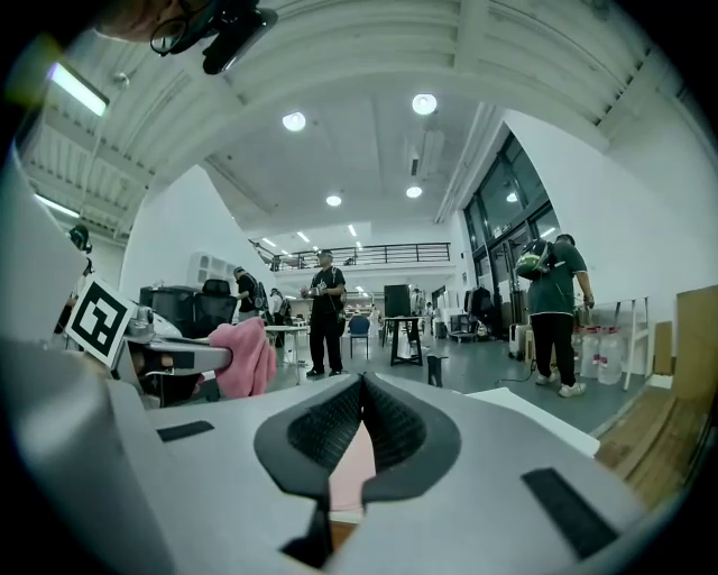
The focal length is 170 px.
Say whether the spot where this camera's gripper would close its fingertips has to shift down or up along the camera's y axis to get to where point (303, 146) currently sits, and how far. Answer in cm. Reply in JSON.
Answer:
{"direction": "up", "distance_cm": 366.7}

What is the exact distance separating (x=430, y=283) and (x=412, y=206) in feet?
9.53

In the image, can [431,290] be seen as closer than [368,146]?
No

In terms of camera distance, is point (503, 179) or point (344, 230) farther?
point (344, 230)

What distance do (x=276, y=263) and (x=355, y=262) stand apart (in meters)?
2.91

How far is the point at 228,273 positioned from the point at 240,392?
4040mm

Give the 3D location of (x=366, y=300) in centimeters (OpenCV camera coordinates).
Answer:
(9.7, 29.0, 560.1)

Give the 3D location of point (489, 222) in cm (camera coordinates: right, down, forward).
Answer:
(335.1, -182.7, 373.6)

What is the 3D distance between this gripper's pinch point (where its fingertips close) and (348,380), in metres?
0.01

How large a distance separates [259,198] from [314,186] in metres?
1.95

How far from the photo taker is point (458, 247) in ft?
16.89

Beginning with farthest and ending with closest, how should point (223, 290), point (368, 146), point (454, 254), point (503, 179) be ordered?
point (454, 254) → point (368, 146) → point (503, 179) → point (223, 290)

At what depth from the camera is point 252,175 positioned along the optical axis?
12.754 feet

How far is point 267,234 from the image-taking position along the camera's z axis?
18.389 feet

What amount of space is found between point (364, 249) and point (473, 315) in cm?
406.5

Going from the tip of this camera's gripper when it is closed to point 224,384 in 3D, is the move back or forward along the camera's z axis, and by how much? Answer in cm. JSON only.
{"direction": "forward", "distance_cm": 6.2}

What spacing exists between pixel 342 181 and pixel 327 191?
0.65m

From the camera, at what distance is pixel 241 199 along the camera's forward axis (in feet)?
14.78

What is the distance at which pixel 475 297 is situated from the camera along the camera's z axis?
3878 millimetres

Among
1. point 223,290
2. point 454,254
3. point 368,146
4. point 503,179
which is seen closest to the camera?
point 223,290

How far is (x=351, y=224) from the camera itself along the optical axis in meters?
6.11

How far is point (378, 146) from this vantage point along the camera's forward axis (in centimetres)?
351.8

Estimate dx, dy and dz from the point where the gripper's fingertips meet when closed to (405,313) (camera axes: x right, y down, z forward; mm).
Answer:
(607, 263, 2266)

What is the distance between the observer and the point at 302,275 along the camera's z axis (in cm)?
570.7

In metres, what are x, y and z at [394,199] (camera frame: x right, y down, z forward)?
(1.057, -3.154, 5.353)

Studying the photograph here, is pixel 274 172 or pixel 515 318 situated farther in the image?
pixel 274 172

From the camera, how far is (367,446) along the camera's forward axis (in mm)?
299
